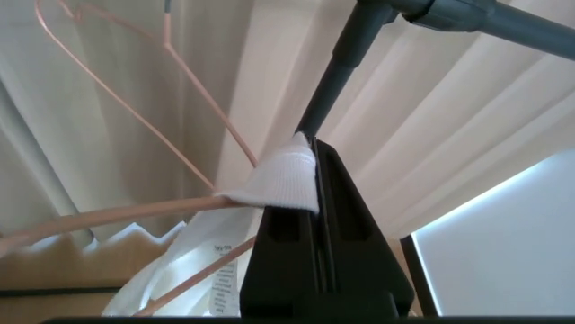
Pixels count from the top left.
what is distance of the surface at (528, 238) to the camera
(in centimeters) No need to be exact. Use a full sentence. The surface at (528, 238) appears at a camera distance of 86 centimeters.
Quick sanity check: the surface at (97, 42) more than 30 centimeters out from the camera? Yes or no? yes
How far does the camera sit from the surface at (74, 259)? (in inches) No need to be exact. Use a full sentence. The range from the camera to the surface at (74, 259) is 38 inches.
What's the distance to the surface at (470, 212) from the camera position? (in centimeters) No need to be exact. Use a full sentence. Looking through the camera, the surface at (470, 212) is about 101 centimeters away.
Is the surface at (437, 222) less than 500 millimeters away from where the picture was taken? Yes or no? no
